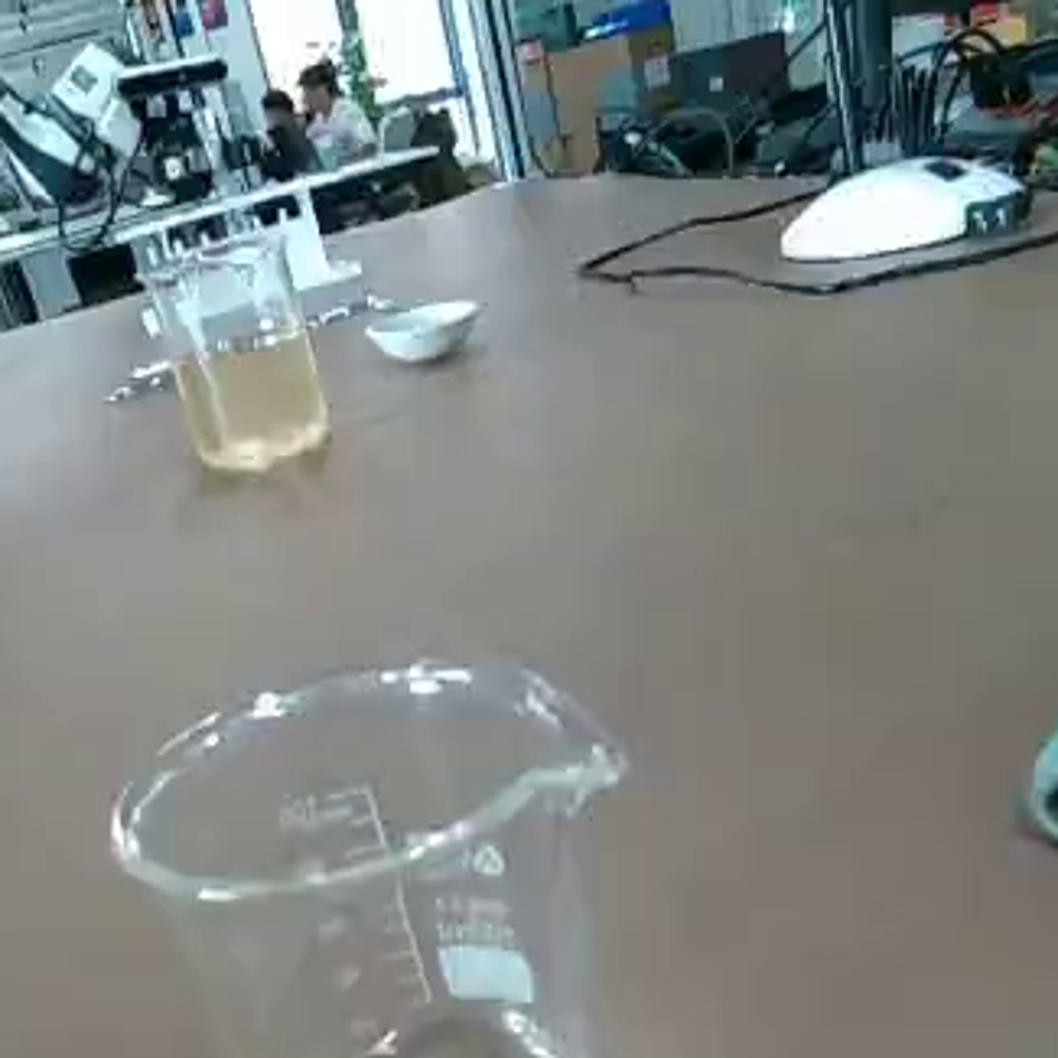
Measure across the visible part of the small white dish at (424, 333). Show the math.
Real size ≈ 5.8 cm
Edges: (377, 344), (473, 325)
Size in pixels = √((473 − 377)² + (344 − 325)²) = 98 px
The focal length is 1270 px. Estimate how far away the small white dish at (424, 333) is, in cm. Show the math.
Distance from the camera = focal length × real size / size in pixels = 1270 × 5.8 / 98 = 75.2 cm
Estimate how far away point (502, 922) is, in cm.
15.1
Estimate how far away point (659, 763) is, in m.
0.284
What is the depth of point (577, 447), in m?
0.526
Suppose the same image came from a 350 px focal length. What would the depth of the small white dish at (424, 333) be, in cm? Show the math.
Distance from the camera = focal length × real size / size in pixels = 350 × 5.8 / 98 = 20.7 cm
